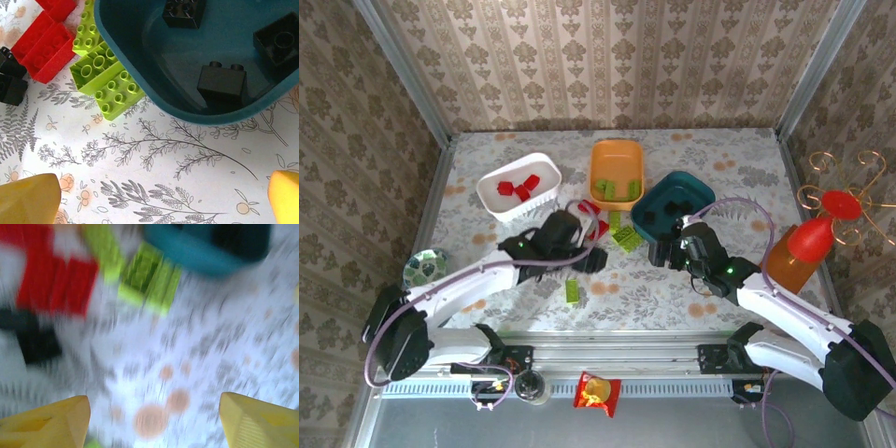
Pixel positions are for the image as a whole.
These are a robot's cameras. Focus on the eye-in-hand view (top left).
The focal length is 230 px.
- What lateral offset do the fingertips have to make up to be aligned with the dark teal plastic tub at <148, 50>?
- 1.3 cm left
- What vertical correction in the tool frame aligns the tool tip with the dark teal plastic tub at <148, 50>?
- 1.8 cm up
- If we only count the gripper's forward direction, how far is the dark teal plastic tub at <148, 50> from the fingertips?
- 15.3 cm
